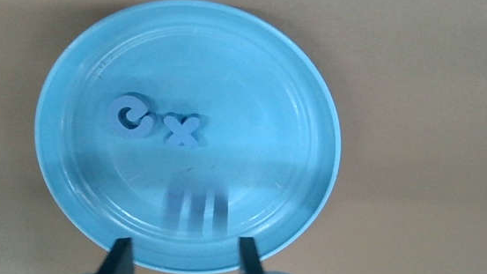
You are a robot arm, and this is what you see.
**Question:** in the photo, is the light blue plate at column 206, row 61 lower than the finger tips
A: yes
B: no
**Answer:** B

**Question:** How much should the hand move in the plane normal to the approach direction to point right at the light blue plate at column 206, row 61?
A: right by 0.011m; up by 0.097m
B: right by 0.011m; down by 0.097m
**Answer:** A

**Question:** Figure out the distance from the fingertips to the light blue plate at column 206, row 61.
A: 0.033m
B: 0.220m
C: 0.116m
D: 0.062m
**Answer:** C

